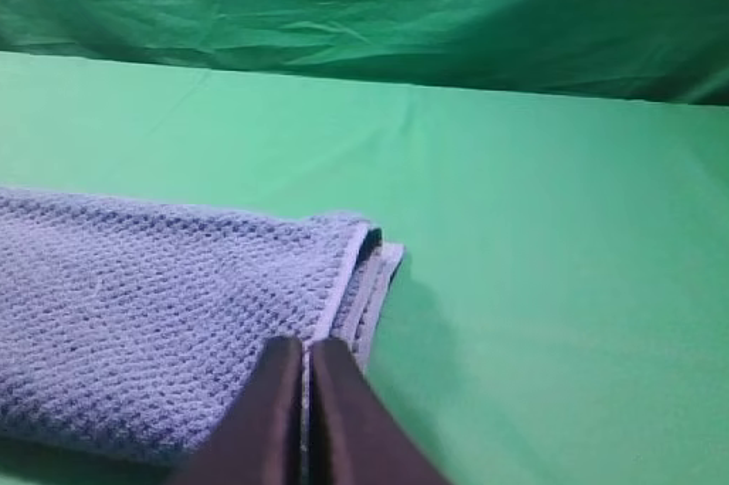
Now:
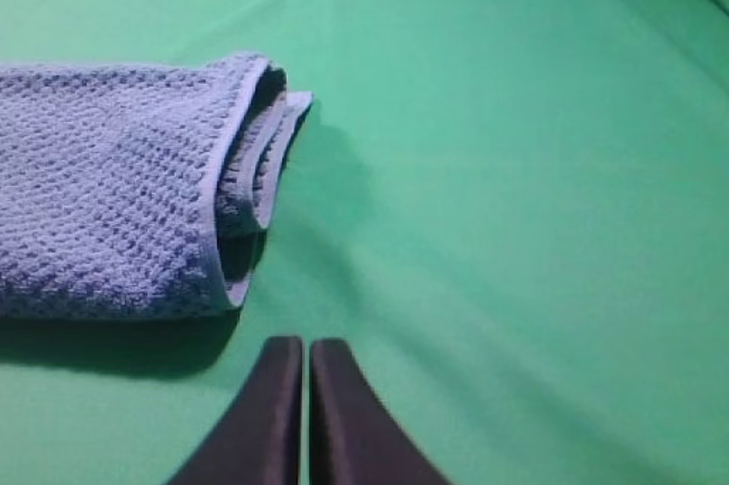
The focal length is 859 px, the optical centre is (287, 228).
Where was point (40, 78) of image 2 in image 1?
[163, 219]
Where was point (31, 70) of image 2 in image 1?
[156, 210]
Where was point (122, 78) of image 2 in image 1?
[235, 227]
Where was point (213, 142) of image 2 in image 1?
[319, 314]
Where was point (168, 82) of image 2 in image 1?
[275, 236]
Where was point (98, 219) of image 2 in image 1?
[210, 372]
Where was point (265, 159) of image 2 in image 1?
[362, 322]
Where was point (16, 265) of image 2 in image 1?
[139, 415]
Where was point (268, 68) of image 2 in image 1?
[368, 232]
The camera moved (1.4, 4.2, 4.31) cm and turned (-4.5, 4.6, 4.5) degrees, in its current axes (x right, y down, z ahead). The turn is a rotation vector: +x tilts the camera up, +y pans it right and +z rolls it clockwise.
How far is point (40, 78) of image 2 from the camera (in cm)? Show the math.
Match in image 1: (163, 219)
Lens distortion: small
With the camera's turn undone = (163, 219) rotated by (4.5, -4.6, -4.5) degrees = (88, 163)
Parallax in y = 163 - 78 = 85 px
Pixels from centre = 163 - 228 = -65 px
Depth = (focal length * move down - pixels from centre * move ahead) / parallax = (859 * 4.2 - (-65) * 4.31) / 85 = (3607.8 - (-280.15)) / 85 = 3887.95 / 85 = 45.7 cm
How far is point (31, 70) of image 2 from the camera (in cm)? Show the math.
Match in image 1: (156, 210)
Lens distortion: small
With the camera's turn undone = (156, 210) rotated by (4.5, -4.6, -4.5) degrees = (80, 155)
Parallax in y = 155 - 70 = 85 px
Pixels from centre = 155 - 228 = -73 px
Depth = (focal length * move down - pixels from centre * move ahead) / parallax = (859 * 4.2 - (-73) * 4.31) / 85 = (3607.8 - (-314.63)) / 85 = 3922.43 / 85 = 46.1 cm
